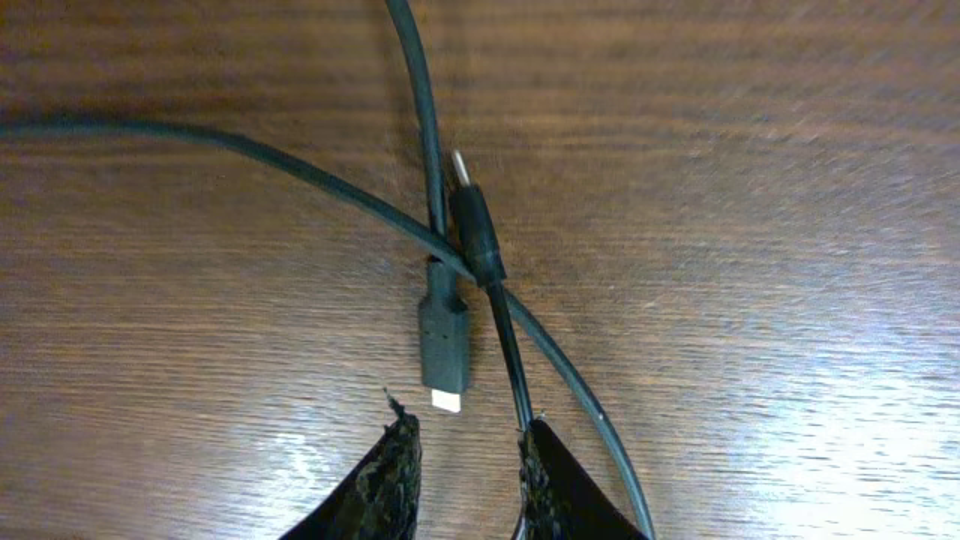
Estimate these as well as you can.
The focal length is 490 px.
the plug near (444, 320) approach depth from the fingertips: 3.2 centimeters
